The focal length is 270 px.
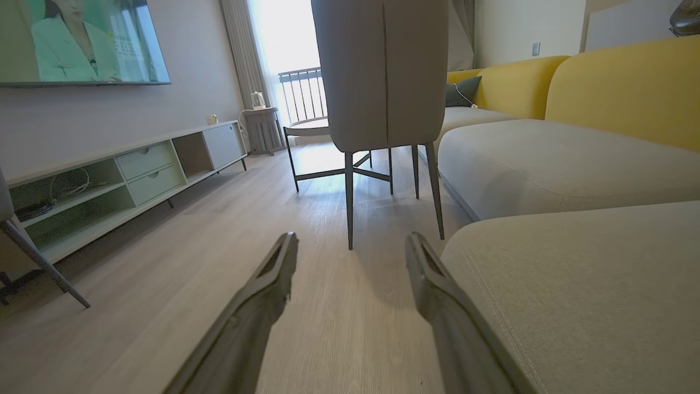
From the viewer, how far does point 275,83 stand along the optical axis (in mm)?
3790

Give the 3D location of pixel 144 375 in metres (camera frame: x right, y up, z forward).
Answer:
(-0.560, -0.492, 0.714)

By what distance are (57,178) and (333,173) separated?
1529mm

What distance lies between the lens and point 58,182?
1403mm

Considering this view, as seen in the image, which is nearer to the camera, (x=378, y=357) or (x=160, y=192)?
(x=378, y=357)

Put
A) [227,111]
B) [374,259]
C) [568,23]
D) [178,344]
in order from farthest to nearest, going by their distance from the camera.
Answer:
[227,111], [568,23], [374,259], [178,344]

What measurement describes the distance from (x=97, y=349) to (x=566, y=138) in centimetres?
172.0

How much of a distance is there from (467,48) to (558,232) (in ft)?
11.305

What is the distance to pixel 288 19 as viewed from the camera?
3.514m

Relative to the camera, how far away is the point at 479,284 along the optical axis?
391 mm

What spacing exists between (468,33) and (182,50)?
10.441ft

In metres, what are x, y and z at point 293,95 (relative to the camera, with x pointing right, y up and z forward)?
(-0.798, 1.437, 3.888)

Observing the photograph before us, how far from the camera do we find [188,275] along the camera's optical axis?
1.158 m

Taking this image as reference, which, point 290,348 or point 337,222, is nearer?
point 290,348

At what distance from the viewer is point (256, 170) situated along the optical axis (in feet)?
9.393

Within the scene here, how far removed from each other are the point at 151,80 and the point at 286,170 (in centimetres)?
131.7

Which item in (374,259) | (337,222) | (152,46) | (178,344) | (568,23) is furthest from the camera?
(152,46)

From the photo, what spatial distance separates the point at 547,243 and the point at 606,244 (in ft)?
0.236

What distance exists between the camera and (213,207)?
6.407 feet

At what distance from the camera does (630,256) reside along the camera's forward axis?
0.336m

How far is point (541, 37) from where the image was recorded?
203.4cm

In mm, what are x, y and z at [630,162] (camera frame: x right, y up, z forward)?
(714, 82, 661)

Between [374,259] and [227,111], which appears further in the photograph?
[227,111]
